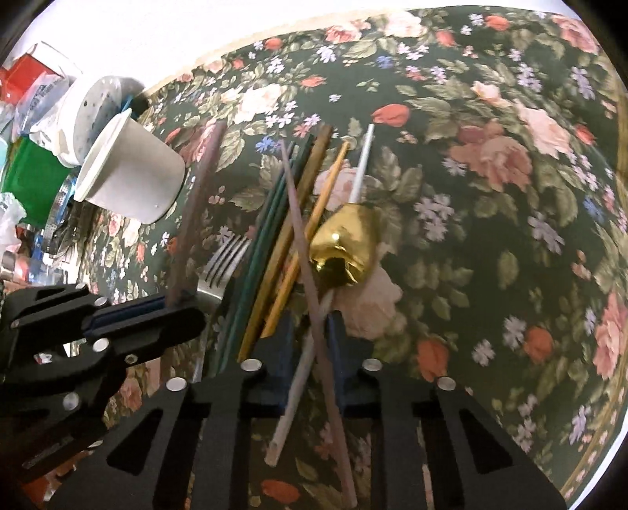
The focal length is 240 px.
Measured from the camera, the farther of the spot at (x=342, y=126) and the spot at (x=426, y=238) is the spot at (x=342, y=126).
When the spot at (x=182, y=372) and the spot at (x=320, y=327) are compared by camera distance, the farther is the spot at (x=182, y=372).
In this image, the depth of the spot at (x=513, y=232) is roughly 0.094 metres.
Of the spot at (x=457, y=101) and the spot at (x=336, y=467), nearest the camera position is the spot at (x=336, y=467).
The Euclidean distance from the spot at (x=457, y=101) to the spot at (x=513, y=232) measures 0.109 metres.
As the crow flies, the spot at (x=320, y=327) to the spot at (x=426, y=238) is 0.070 metres.
